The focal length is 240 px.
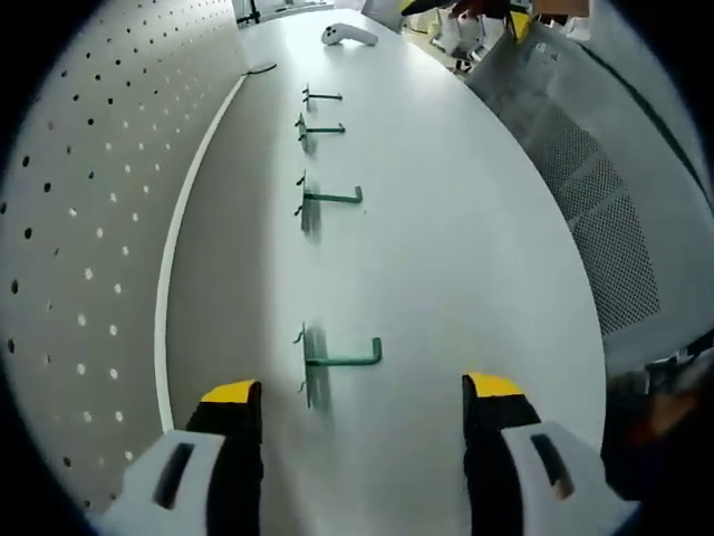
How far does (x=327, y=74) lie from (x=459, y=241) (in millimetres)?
309

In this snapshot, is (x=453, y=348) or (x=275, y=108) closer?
(x=453, y=348)

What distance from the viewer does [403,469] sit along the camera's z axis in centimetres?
9.9

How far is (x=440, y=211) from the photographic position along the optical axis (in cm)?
15.8

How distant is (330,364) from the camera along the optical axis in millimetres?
123

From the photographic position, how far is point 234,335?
0.128 meters

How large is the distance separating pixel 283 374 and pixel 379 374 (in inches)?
2.13

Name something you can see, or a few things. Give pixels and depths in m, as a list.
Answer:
- table [468,257]: 0.146 m

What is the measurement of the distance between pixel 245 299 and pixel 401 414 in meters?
0.115

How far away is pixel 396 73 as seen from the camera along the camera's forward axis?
0.829 feet

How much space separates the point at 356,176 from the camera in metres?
0.169

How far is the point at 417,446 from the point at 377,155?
0.210m

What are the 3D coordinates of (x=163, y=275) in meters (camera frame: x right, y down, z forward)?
(-0.152, 0.002, 0.135)

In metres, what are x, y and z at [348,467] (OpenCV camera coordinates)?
(-0.007, 0.111, 0.101)

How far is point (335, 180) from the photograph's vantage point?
6.63 inches

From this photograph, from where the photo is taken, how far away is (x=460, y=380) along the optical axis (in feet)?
0.388

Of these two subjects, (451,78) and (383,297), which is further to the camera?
(451,78)

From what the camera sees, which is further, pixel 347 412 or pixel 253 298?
pixel 253 298
